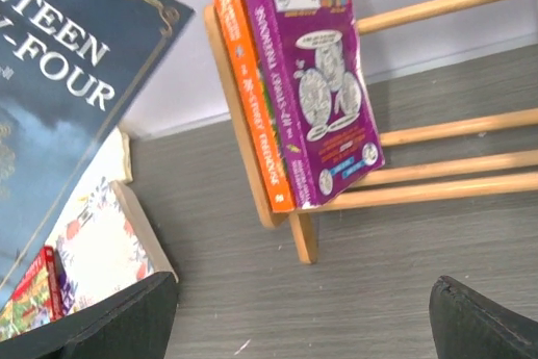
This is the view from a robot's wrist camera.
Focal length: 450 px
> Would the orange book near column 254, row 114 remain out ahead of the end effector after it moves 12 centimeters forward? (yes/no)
yes
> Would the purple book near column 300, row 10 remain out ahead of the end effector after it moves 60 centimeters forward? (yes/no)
no
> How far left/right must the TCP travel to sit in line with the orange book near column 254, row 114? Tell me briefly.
Maybe 4.3 centimeters left.
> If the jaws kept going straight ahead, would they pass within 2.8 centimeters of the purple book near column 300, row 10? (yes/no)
no
